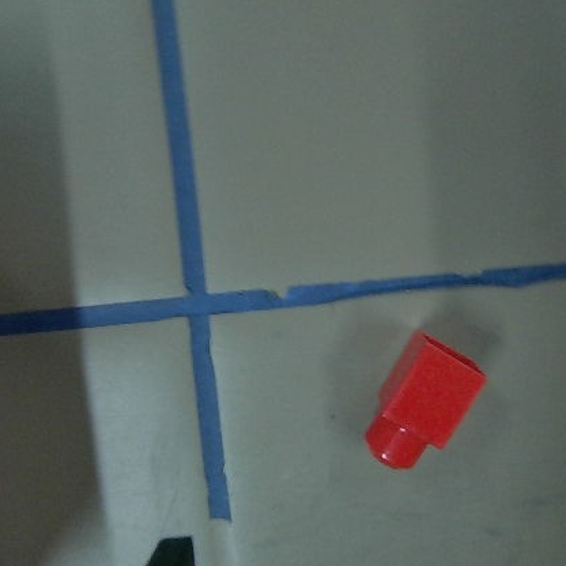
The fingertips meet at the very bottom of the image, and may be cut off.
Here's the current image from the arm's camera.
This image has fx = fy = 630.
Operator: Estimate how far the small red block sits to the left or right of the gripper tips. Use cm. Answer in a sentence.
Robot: The arm's lateral step to align the jaws with the small red block is 2.8 cm right.
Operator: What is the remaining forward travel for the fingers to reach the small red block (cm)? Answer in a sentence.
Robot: The small red block lies ahead of the gripper tips, along the gripper axis, by 10.8 cm.
